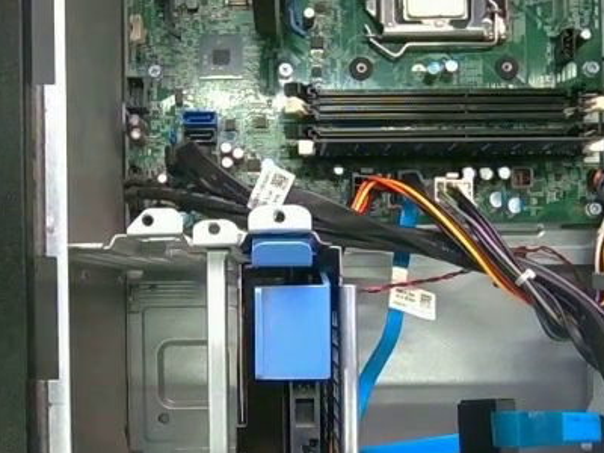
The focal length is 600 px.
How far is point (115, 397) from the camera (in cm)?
28.5
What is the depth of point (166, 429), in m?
0.316
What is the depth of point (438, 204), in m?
0.260
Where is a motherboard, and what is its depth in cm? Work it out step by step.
Pixel: (338, 53)
Edges: (127, 75), (603, 75)
Size in the image = 603 - 127 = 476 px
Real size ≈ 24.4 cm
Depth = focal length · real size / size in the image = 600 · 24.4 / 476 = 30.8 cm
